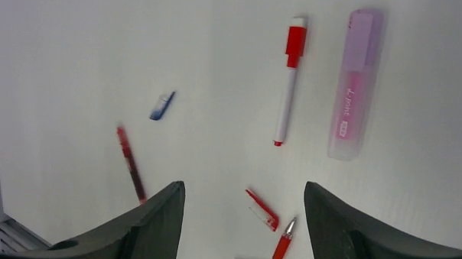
<question>Which way is the pink pen at pixel column 357, row 76 from the fingertips, left or right, and how far? Tell me briefly.</question>
<answer>Close to 8.7 centimetres right.</answer>
<question>What's the horizontal offset of the blue pen at pixel column 161, row 108 from the tool tip in this view? Tell me briefly.</question>
<answer>Should be 10.2 centimetres left.</answer>
<question>Is the red pen at pixel column 286, row 237 on the gripper's right or left side? Tell me briefly.</question>
<answer>Right!</answer>
<question>How far does the arm still need to advance before the fingertips are even with the red pen at pixel column 286, row 237? Tell me briefly.</question>
<answer>That'd be 4.1 centimetres.</answer>
<question>What's the remaining forward stroke to the blue pen at pixel column 161, row 108? Tell me briefly.</question>
<answer>Something like 18.9 centimetres.</answer>
